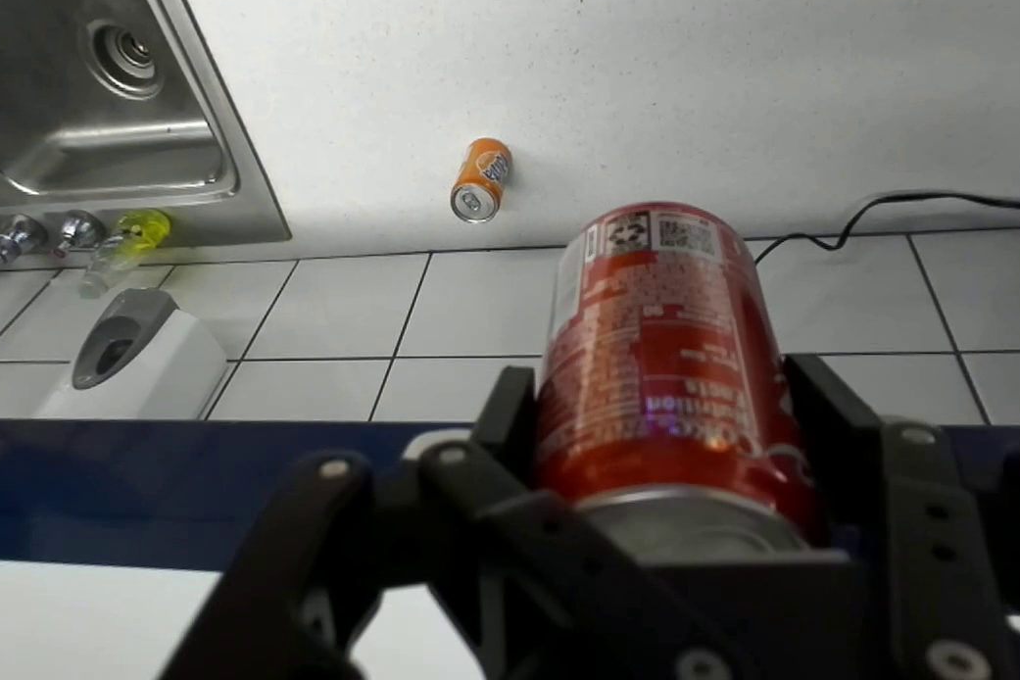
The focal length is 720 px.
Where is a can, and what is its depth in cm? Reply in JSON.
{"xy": [667, 433], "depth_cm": 12.0}
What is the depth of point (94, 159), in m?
1.05
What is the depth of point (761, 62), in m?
0.75
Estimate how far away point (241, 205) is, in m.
0.98
